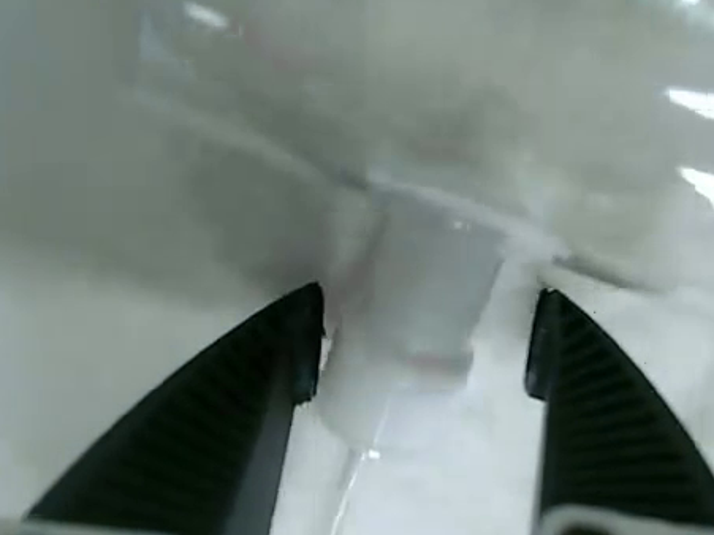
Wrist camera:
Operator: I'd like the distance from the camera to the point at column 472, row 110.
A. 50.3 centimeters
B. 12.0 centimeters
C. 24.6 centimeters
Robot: B
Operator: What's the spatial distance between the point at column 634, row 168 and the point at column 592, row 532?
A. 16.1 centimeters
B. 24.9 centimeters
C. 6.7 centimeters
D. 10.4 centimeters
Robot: C
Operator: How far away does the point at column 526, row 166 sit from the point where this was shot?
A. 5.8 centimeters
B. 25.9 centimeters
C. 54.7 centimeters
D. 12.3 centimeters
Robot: D
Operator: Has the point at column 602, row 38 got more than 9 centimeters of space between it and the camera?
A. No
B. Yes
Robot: B
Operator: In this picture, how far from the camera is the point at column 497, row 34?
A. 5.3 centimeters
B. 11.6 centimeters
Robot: B
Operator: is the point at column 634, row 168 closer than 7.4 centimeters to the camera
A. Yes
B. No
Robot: B
